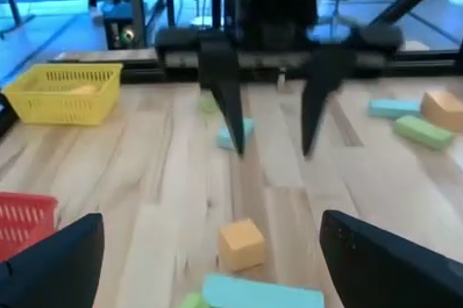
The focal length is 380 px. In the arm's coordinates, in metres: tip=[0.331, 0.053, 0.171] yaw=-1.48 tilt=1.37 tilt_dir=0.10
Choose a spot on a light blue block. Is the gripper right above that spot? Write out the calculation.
Light blue block: at (244, 300)
Spot straight below the gripper: below the image
Offset right in the image ≈ 0.031 m
Offset up in the image ≈ 0.104 m
Image right, in the arm's axes = (cos(yaw), sin(yaw)) = (cos(-1.48), sin(-1.48)) = (0.091, -0.996)
Image up, in the arm's axes = (-sin(yaw), cos(yaw)) = (0.996, 0.091)
Move = offset right × image right + offset up × image up = 0.031 × (0.091, -0.996) + 0.104 × (0.996, 0.091) = (0.106, -0.021) m
Target = tip + move = (0.331, 0.053) + (0.106, -0.021) = (0.437, 0.032) m
Length of the move = √(0.106² + (-0.021)²) = 0.108 m
Lined up (within 0.02 m)? 0.108 ≥ 0.02, so no
